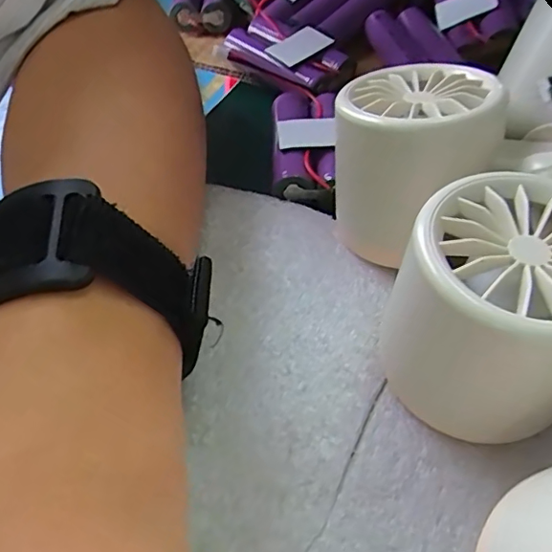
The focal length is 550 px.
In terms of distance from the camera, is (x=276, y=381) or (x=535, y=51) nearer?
(x=276, y=381)

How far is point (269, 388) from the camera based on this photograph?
166mm

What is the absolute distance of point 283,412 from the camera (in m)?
0.16

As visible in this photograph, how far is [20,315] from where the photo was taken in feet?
0.38

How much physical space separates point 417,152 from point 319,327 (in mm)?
63

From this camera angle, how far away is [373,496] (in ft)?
0.47

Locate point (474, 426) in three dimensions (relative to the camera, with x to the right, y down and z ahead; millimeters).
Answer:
(55, 41, 150)

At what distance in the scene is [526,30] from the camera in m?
0.24

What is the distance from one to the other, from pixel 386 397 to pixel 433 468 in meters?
0.02

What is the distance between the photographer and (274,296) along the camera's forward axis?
189mm

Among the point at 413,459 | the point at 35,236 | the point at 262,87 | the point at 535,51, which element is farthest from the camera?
the point at 262,87

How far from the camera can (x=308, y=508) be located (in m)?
0.14

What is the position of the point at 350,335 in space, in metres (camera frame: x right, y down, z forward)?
(0.024, 0.019, 0.178)

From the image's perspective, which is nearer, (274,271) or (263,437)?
(263,437)

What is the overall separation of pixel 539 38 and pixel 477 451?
0.18 m

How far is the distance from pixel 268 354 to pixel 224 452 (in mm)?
34

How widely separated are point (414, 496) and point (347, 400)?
3.2 centimetres

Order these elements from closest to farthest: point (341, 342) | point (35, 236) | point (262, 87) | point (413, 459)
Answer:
point (35, 236), point (413, 459), point (341, 342), point (262, 87)

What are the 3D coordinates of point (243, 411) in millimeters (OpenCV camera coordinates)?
(-10, 40, 162)

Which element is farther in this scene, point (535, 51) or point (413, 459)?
point (535, 51)

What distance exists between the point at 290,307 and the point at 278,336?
12 millimetres

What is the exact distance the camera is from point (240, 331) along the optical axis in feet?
0.59

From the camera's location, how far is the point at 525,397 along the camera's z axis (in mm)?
135
